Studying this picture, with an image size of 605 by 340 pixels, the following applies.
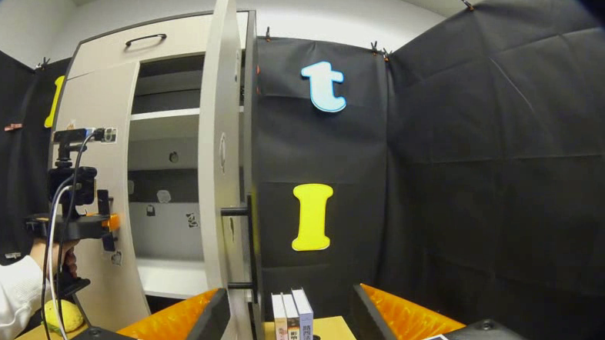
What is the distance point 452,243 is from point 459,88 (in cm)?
17.4

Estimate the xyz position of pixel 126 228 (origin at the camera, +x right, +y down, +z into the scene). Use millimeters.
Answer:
(-108, 40, 120)

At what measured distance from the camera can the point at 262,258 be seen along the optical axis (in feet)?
0.92

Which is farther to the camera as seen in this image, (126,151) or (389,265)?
(389,265)

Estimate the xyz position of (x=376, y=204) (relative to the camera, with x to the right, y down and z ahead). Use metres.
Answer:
(0.099, 0.051, 0.315)

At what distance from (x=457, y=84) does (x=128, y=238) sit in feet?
1.04

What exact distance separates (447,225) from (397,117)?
0.574ft

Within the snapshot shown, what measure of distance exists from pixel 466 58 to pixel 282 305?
310mm

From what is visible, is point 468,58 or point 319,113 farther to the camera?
point 319,113

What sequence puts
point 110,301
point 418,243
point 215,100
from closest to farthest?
point 215,100
point 110,301
point 418,243

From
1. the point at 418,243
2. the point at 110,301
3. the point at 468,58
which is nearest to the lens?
the point at 110,301

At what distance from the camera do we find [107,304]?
11.2 cm

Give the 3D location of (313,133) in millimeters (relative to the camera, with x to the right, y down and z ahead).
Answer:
(14, -52, 303)

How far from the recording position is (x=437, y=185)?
23.1 cm

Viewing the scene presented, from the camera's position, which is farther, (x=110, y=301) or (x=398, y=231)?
(x=398, y=231)

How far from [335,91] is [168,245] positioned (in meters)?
0.29

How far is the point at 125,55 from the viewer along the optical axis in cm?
12.1

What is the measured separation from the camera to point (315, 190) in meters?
0.30

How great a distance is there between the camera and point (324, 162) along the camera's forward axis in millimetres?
305

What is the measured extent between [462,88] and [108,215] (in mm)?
310

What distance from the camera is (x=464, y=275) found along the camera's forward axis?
17.5 centimetres

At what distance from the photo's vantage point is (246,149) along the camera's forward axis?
0.14m

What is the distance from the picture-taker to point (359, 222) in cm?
30.9
